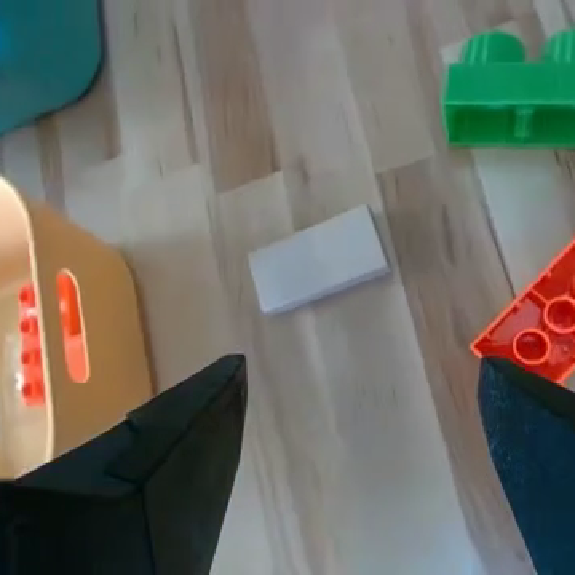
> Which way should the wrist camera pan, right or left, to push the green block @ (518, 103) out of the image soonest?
left
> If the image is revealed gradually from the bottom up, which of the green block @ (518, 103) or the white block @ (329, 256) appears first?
the white block
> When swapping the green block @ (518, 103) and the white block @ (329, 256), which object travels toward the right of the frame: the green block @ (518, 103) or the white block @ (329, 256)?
the white block
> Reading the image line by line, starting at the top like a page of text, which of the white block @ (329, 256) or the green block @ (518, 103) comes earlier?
the green block
